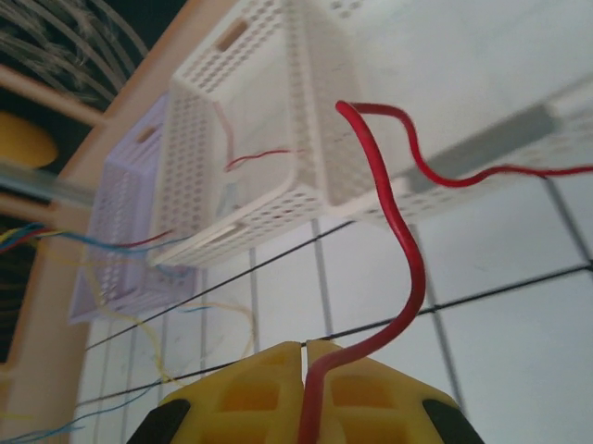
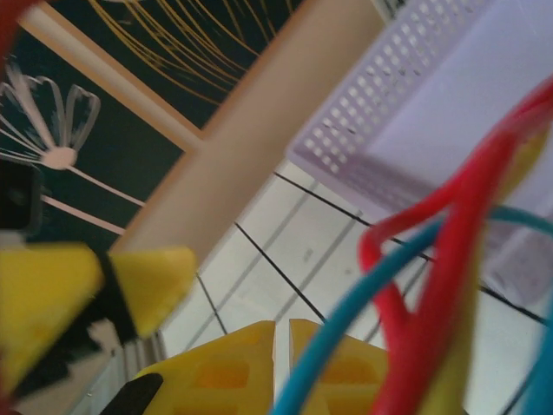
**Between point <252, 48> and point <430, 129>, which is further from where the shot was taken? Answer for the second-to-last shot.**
That would be point <252, 48>.

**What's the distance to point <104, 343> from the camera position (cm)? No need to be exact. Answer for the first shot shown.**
About 67 centimetres.

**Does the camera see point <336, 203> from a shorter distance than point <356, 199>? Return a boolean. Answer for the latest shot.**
False

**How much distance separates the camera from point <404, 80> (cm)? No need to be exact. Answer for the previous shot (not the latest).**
The camera is 35 centimetres from point <404, 80>.

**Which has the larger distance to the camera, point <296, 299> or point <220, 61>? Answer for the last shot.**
Point <220, 61>, by depth.

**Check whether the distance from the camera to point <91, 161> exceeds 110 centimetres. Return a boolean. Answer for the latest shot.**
False

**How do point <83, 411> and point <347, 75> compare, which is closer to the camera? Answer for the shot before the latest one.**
Pretty sure it's point <347, 75>.

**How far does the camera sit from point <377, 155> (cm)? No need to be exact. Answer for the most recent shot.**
Somewhere near 39 centimetres.

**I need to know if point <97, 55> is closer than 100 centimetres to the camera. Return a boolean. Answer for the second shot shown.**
True

